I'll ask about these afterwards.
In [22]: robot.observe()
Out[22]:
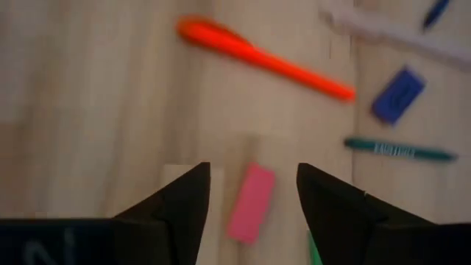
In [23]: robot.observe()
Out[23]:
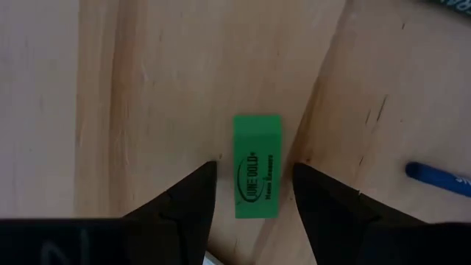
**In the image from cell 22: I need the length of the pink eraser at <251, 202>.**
2.0 inches

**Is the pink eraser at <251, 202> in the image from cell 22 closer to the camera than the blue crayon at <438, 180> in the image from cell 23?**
No

